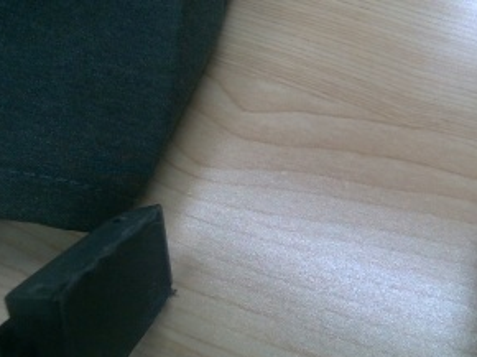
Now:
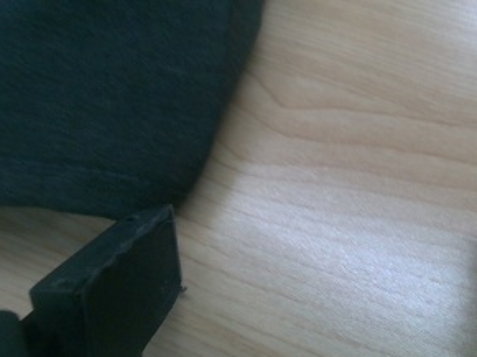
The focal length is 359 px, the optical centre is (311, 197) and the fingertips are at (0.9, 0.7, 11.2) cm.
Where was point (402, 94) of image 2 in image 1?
[365, 98]
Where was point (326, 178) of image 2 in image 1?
[285, 183]
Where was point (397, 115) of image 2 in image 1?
[359, 119]
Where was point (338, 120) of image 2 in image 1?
[299, 124]
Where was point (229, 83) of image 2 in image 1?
[183, 84]
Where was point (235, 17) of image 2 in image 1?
[190, 18]
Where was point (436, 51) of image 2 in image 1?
[401, 55]
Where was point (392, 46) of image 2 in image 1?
[356, 50]
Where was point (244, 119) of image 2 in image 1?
[202, 122]
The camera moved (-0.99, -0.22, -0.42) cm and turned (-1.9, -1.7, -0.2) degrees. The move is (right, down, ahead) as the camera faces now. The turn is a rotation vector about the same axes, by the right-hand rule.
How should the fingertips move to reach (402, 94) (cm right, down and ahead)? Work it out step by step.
Same point in image 1: (365, 98)
Lens distortion: small
Corrected for the turn = (365, 98) rotated by (1.9, 1.7, 0.2) degrees = (377, 85)
Parallax in x = 377 − 402 = -25 px
Pixels from centre = 377 − 311 = 66 px
Depth = (focal length × move right − pixels from centre × move ahead) ÷ parallax = (359 × (-0.99) − 66 × (-0.42)) ÷ (-25) = (-355.41 − (-27.72)) ÷ (-25) = -327.69 ÷ (-25) = 13.1 cm
Right of the camera = (x − centre x) × depth ÷ focal length = (402 − 311) × 13.1 ÷ 359 = 3.3 cm
Down from the camera = (y − centre y) × depth ÷ focal length = (94 − 197) × 13.1 ÷ 359 = -3.8 cm
From the fingertips = (right, down, depth) − fingertips = (3.3, -3.8, 13.1) − (0.9, 0.7, 11.2) = (2.4, -4.5, 1.9) cm
Between the fingers? no
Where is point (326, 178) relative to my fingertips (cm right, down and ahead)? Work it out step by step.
Same point in image 1: (285, 183)
Lens distortion: small
Corrected for the turn = (285, 183) rotated by (1.9, 1.7, 0.2) degrees = (296, 171)
Parallax in x = 296 − 326 = -30 px
Pixels from centre = 296 − 311 = -15 px
Depth = (focal length × move right − pixels from centre × move ahead) ÷ parallax = (359 × (-0.99) − (-15) × (-0.42)) ÷ (-30) = (-355.41 − 6.3) ÷ (-30) = -361.71 ÷ (-30) = 12.1 cm
Right of the camera = (x − centre x) × depth ÷ focal length = (326 − 311) × 12.1 ÷ 359 = 0.5 cm
Down from the camera = (y − centre y) × depth ÷ focal length = (178 − 197) × 12.1 ÷ 359 = -0.6 cm
From the fingertips = (right, down, depth) − fingertips = (0.5, -0.6, 12.1) − (0.9, 0.7, 11.2) = (-0.4, -1.3, 0.9) cm
Between the fingers? maybe
